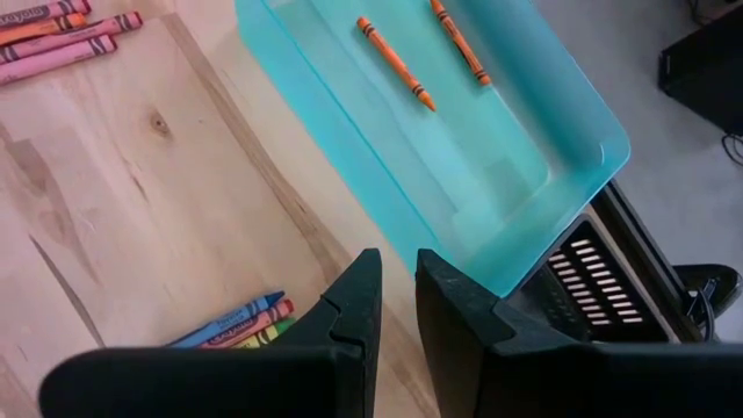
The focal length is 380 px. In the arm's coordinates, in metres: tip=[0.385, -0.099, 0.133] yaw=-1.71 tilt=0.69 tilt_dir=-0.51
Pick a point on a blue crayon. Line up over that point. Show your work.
Blue crayon: at (264, 302)
Spot straight below the gripper: (322, 294)
Offset right in the picture ≈ -0.036 m
Offset up in the picture ≈ -0.005 m
Picture right, in the arm's axes = (cos(yaw), sin(yaw)) = (cos(-1.71), sin(-1.71)) = (-0.139, -0.990)
Picture up, in the arm's axes = (-sin(yaw), cos(yaw)) = (0.990, -0.139)
Move = offset right · picture right + offset up · picture up = -0.036 · (-0.139, -0.990) + (-0.005) · (0.990, -0.139) = (0.000, 0.036) m
New position = tip + move = (0.385, -0.099) + (0.000, 0.036) = (0.385, -0.063) m
Distance to move = √(0.000² + 0.036²) = 0.036 m
Lined up before moving (within 0.02 m)? 0.036 ≥ 0.02, so no
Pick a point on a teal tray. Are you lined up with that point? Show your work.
Teal tray: at (473, 178)
Spot straight below the gripper: (322, 294)
Offset right in the picture ≈ 0.118 m
Offset up in the picture ≈ 0.092 m
Picture right, in the arm's axes = (cos(yaw), sin(yaw)) = (cos(-1.71), sin(-1.71)) = (-0.139, -0.990)
Picture up, in the arm's axes = (-sin(yaw), cos(yaw)) = (0.990, -0.139)
Move = offset right · picture right + offset up · picture up = 0.118 · (-0.139, -0.990) + 0.092 · (0.990, -0.139) = (0.075, -0.130) m
New position = tip + move = (0.385, -0.099) + (0.075, -0.130) = (0.460, -0.229) m
Distance to move = √(0.075² + (-0.130)²) = 0.150 m
Lined up (within 0.02 m)? 0.150 ≥ 0.02, so no
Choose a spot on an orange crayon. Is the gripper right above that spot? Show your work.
Orange crayon: at (373, 35)
Spot straight below the gripper: (322, 294)
Offset right in the picture ≈ 0.030 m
Offset up in the picture ≈ 0.195 m
Picture right, in the arm's axes = (cos(yaw), sin(yaw)) = (cos(-1.71), sin(-1.71)) = (-0.139, -0.990)
Picture up, in the arm's axes = (-sin(yaw), cos(yaw)) = (0.990, -0.139)
Move = offset right · picture right + offset up · picture up = 0.030 · (-0.139, -0.990) + 0.195 · (0.990, -0.139) = (0.189, -0.057) m
New position = tip + move = (0.385, -0.099) + (0.189, -0.057) = (0.574, -0.156) m
Distance to move = √(0.189² + (-0.057)²) = 0.197 m
Lined up (within 0.02 m)? 0.197 ≥ 0.02, so no
